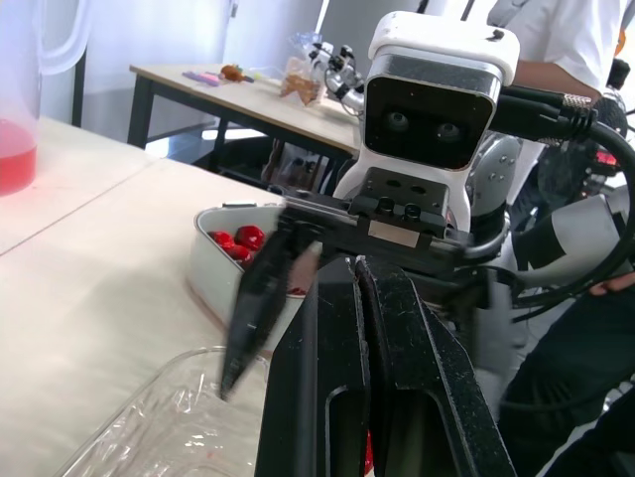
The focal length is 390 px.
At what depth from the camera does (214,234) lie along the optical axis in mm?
380

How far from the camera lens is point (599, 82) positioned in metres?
0.874

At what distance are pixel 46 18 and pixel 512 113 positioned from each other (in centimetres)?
50.4

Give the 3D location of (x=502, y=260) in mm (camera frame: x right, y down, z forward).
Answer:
(126, 15, 266)

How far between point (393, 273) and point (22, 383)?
0.276 m

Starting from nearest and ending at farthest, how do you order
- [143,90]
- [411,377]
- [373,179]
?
[411,377], [373,179], [143,90]

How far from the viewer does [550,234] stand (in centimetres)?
29.2

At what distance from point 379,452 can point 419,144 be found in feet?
0.342

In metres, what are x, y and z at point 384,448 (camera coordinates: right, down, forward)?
(0.010, 0.033, 0.061)

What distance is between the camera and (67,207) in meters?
0.439

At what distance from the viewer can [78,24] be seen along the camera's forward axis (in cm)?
43.6

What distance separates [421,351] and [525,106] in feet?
0.340

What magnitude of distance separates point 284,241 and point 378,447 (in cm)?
9.9

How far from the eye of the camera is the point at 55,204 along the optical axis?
0.437m

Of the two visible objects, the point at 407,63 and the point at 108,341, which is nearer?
the point at 407,63

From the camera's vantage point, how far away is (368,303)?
0.072 meters

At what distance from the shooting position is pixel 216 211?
38.7 cm

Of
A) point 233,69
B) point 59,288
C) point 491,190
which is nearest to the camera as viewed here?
point 491,190

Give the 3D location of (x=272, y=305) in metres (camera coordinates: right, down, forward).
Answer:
(-0.016, 0.024, 0.138)

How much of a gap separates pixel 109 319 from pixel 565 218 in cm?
36.6

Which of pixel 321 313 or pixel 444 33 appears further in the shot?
pixel 444 33

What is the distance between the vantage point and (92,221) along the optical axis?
0.431 metres

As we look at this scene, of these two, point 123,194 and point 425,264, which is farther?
point 123,194
